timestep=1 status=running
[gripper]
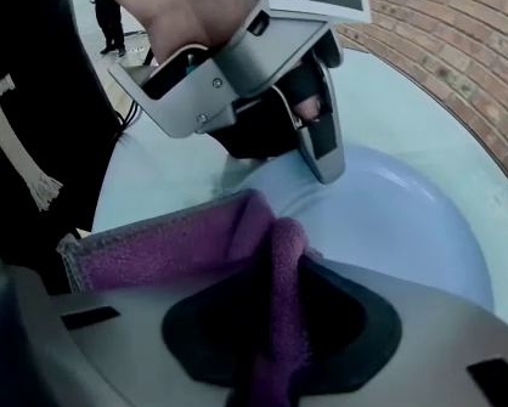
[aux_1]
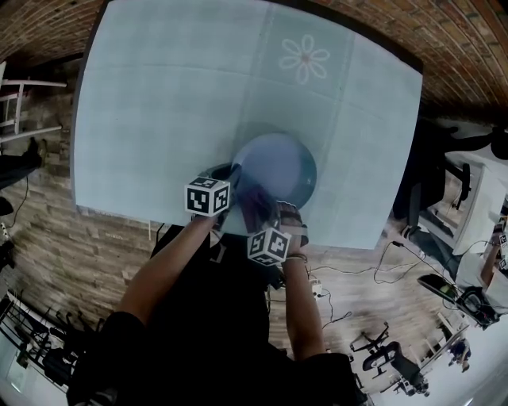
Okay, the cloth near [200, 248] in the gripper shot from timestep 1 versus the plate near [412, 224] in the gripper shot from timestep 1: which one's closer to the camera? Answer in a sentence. Of the cloth near [200, 248] in the gripper shot from timestep 1 and the plate near [412, 224] in the gripper shot from timestep 1, the shallower in depth is the cloth.
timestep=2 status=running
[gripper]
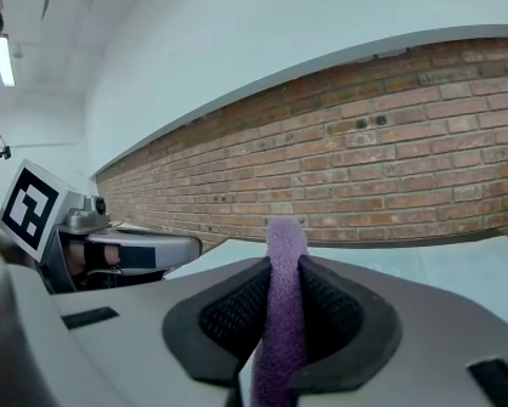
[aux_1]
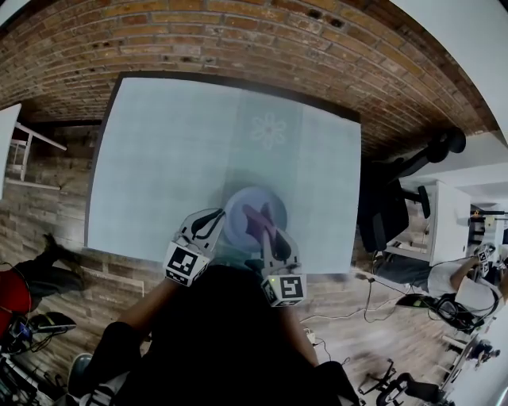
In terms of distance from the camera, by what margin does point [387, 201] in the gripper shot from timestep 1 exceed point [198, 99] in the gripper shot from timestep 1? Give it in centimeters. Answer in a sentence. The range offset of point [387, 201] in the gripper shot from timestep 1 beyond point [198, 99] in the gripper shot from timestep 1 is 6.8 centimeters.
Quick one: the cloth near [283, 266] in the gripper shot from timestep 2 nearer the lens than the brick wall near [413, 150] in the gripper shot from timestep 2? yes
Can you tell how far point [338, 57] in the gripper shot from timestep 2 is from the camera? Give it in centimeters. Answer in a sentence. The camera sees point [338, 57] in the gripper shot from timestep 2 at a depth of 41.9 centimeters.
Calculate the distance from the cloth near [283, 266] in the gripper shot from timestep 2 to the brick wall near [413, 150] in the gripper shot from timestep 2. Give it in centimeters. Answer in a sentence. Measured in 3D, the distance from the cloth near [283, 266] in the gripper shot from timestep 2 to the brick wall near [413, 150] in the gripper shot from timestep 2 is 64.2 centimeters.
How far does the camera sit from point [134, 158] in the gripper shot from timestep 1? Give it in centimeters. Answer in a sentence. Along the camera's viewing axis, point [134, 158] in the gripper shot from timestep 1 is 17.8 centimeters out.
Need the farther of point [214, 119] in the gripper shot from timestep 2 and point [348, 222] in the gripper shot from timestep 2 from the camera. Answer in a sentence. For point [214, 119] in the gripper shot from timestep 2 versus point [348, 222] in the gripper shot from timestep 2, the deeper object is point [214, 119] in the gripper shot from timestep 2.
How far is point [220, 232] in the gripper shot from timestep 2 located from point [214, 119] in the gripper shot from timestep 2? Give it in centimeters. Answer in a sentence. Point [214, 119] in the gripper shot from timestep 2 lies at a distance from point [220, 232] in the gripper shot from timestep 2 of about 63.4 centimeters.
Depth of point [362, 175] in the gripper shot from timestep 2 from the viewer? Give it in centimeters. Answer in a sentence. Seen from the camera, point [362, 175] in the gripper shot from timestep 2 lies at a depth of 57.2 centimeters.
